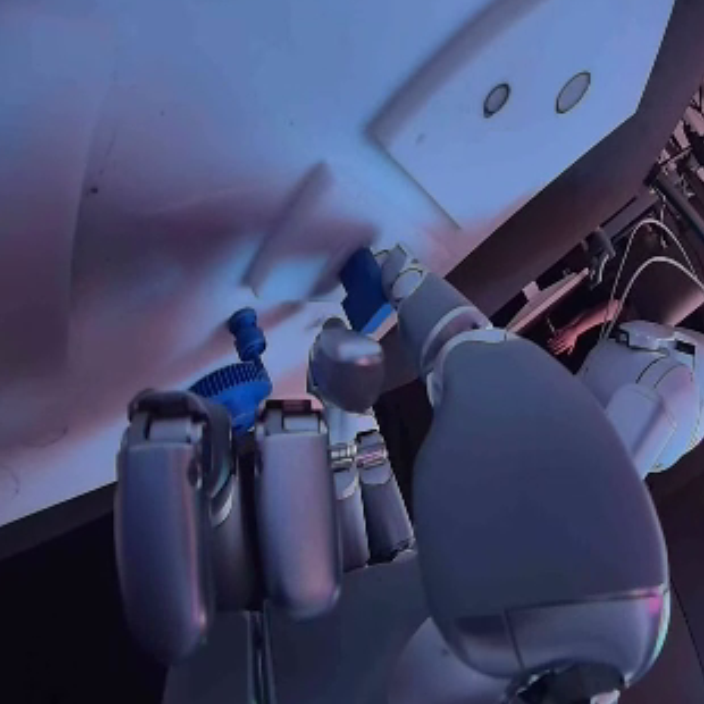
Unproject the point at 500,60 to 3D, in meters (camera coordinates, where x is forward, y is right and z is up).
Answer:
(0.075, 0.043, 0.078)

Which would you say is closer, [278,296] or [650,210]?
[278,296]

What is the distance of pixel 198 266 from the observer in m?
0.100

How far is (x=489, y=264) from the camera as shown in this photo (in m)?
0.288

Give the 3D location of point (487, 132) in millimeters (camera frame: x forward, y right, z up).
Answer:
(106, 52, 74)

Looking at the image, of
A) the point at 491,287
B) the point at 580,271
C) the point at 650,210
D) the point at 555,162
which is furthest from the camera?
the point at 580,271

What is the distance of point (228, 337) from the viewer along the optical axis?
0.473ft

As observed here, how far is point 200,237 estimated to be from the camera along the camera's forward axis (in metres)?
0.091

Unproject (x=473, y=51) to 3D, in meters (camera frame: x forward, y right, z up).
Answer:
(0.072, 0.032, 0.076)

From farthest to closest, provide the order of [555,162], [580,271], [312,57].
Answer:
1. [580,271]
2. [555,162]
3. [312,57]

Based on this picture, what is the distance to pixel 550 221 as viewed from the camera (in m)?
0.274

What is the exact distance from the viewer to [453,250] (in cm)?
20.1

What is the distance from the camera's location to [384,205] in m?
0.122

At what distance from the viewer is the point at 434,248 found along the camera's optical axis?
17.8 centimetres

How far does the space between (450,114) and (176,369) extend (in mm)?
143

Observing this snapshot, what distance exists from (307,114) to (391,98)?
0.091 feet

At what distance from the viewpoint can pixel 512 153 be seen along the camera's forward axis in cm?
12.6

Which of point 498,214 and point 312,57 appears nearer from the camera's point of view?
point 312,57

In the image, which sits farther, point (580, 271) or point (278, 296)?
point (580, 271)

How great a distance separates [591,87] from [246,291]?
0.180 m

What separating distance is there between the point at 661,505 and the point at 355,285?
2.448m

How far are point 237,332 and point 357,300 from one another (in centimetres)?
5.5
